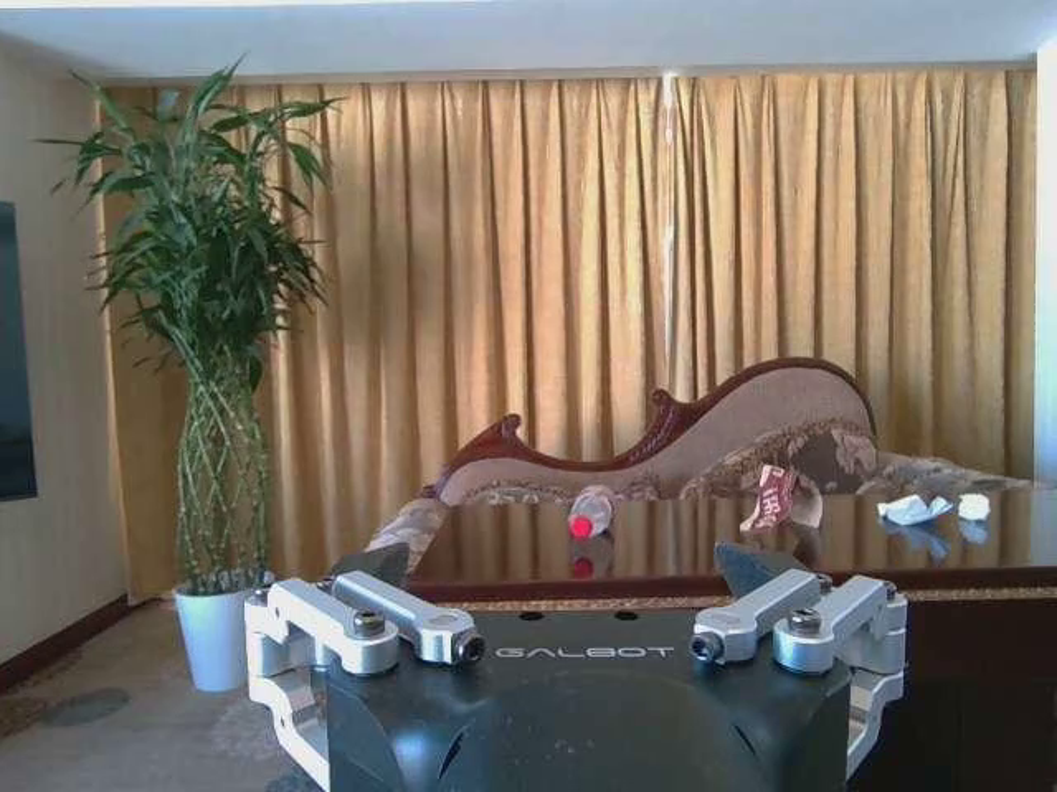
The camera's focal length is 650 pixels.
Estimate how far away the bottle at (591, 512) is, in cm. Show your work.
Real span ≈ 7.1 cm
Endpoints: (569, 509), (612, 515)
Span in pixels = sqrt((612 - 569)^2 + (515 - 509)^2) = 43 px
Distance from the camera = focal length * real span / span in pixels = 650 * 7.1 / 43 = 107.3 cm
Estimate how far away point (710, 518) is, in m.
1.081
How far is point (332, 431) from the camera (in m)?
2.917
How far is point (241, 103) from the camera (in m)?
2.849
